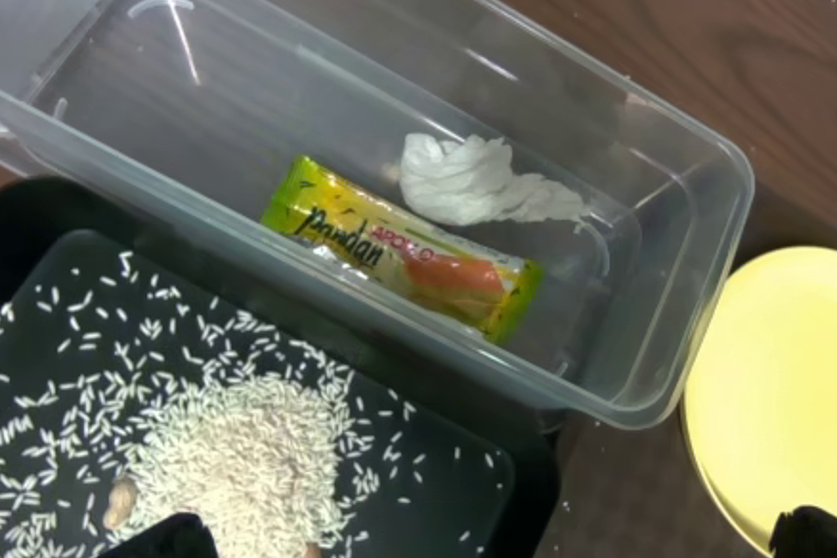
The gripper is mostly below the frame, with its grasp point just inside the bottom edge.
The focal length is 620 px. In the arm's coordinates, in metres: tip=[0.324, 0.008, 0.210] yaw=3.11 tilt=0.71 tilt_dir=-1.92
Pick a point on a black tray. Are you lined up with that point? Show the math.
Black tray: pixel (46, 236)
Where the gripper would land if lowered vertically: (372, 483)
Error right in the picture ≈ -0.153 m
Error up in the picture ≈ 0.109 m
Picture right, in the arm's axes = (cos(yaw), sin(yaw)) = (cos(3.11), sin(3.11)) = (-1.000, 0.032)
Picture up, in the arm's axes = (-sin(yaw), cos(yaw)) = (-0.032, -1.000)
Move = error right × picture right + error up × picture up = -0.153 × (-1.000, 0.032) + 0.109 × (-0.032, -1.000) = (0.150, -0.114) m
Goal = tip + move = (0.324, 0.008) + (0.150, -0.114) = (0.474, -0.106) m
Length of the move = √(0.150² + (-0.114)²) = 0.188 m
Lined up (within 0.02 m)? 0.188 ≥ 0.02, so no
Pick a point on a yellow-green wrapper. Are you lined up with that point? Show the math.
Yellow-green wrapper: pixel (474, 283)
Where the gripper would land if lowered vertically: (372, 483)
Error right in the picture ≈ 0.044 m
Error up in the picture ≈ 0.098 m
Picture right, in the arm's axes = (cos(yaw), sin(yaw)) = (cos(3.11), sin(3.11)) = (-1.000, 0.032)
Picture up, in the arm's axes = (-sin(yaw), cos(yaw)) = (-0.032, -1.000)
Move = error right × picture right + error up × picture up = 0.044 × (-1.000, 0.032) + 0.098 × (-0.032, -1.000) = (-0.047, -0.097) m
Goal = tip + move = (0.324, 0.008) + (-0.047, -0.097) = (0.277, -0.089) m
Length of the move = √((-0.047)² + (-0.097)²) = 0.108 m
Lined up (within 0.02 m)? 0.108 ≥ 0.02, so no
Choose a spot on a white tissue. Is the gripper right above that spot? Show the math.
White tissue: pixel (461, 188)
Where the gripper would land if lowered vertically: (372, 483)
Error right in the picture ≈ 0.034 m
Error up in the picture ≈ 0.141 m
Picture right, in the arm's axes = (cos(yaw), sin(yaw)) = (cos(3.11), sin(3.11)) = (-1.000, 0.032)
Picture up, in the arm's axes = (-sin(yaw), cos(yaw)) = (-0.032, -1.000)
Move = error right × picture right + error up × picture up = 0.034 × (-1.000, 0.032) + 0.141 × (-0.032, -1.000) = (-0.039, -0.140) m
Goal = tip + move = (0.324, 0.008) + (-0.039, -0.140) = (0.285, -0.132) m
Length of the move = √((-0.039)² + (-0.140)²) = 0.145 m
Lined up (within 0.02 m)? 0.145 ≥ 0.02, so no
